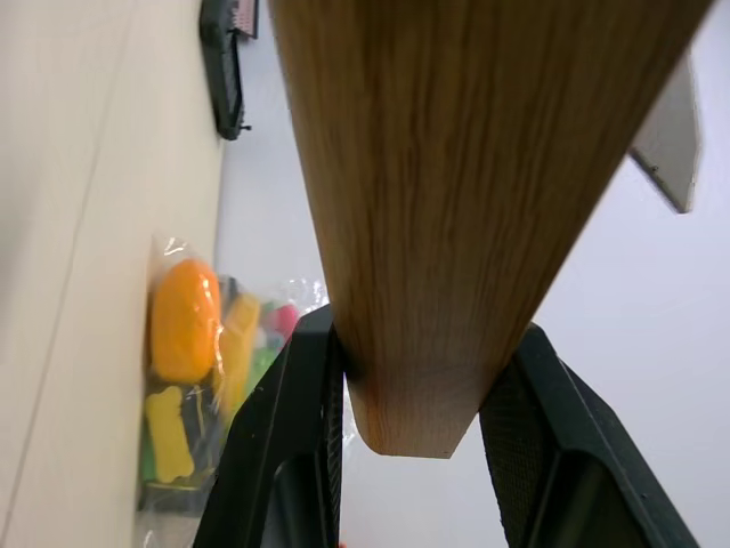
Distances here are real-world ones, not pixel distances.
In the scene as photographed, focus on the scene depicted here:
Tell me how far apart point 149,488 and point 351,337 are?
318 millimetres

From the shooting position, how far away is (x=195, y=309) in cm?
33.6

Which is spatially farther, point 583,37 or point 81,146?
point 81,146

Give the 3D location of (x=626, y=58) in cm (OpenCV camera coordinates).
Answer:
(2.1, -1.7, 3.5)

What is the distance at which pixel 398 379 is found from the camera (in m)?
0.076

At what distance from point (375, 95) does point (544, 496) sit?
56 mm

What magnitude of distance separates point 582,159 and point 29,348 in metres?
0.224

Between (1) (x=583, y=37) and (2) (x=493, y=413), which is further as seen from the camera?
(2) (x=493, y=413)

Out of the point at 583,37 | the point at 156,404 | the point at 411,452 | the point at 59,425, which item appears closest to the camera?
the point at 583,37

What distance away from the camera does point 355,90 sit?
40mm

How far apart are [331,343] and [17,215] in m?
0.177

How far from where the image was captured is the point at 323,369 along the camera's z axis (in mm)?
68

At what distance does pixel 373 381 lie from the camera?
3.12 inches

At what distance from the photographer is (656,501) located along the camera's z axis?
0.180 ft

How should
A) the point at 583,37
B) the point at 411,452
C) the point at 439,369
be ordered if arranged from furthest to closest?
the point at 411,452, the point at 439,369, the point at 583,37

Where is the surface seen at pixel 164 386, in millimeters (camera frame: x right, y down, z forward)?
(-143, 82, 324)

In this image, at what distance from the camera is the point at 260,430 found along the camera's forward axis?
0.198ft

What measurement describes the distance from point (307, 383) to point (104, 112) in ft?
0.909

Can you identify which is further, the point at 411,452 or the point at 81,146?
the point at 81,146

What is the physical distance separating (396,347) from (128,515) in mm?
314

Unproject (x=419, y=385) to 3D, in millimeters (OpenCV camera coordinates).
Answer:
(10, 19, 77)

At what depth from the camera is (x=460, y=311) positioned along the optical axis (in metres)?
0.059

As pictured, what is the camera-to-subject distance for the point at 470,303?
5.8 centimetres
